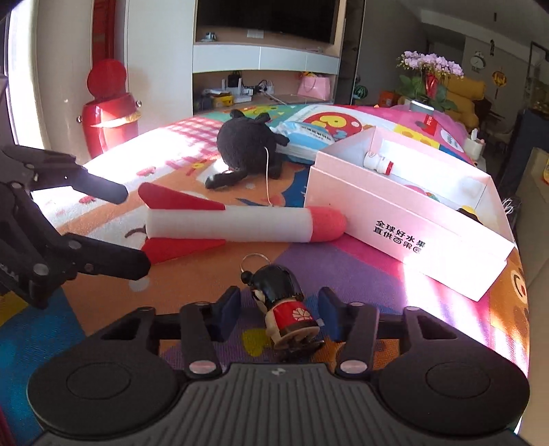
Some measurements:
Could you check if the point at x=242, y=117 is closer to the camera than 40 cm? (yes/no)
Yes
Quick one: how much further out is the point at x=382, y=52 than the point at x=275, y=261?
274 cm
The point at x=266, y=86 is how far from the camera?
215 cm
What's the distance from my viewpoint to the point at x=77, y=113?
86 cm
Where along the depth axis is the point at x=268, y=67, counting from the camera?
175 cm
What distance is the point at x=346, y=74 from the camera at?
251 cm
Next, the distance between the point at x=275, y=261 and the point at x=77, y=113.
133 cm
